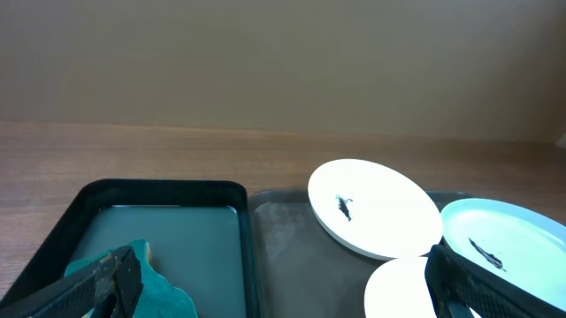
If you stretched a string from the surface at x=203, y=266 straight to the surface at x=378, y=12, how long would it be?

544 mm

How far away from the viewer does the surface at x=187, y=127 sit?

590 mm

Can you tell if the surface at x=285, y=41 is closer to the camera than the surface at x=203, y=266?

nope

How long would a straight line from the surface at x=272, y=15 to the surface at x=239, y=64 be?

109 mm

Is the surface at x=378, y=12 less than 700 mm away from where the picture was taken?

yep

